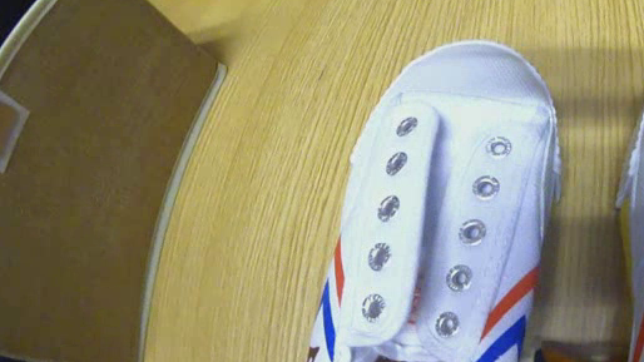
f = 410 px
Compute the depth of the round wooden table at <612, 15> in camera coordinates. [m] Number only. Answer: 0.180
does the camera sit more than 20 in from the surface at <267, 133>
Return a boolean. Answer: False
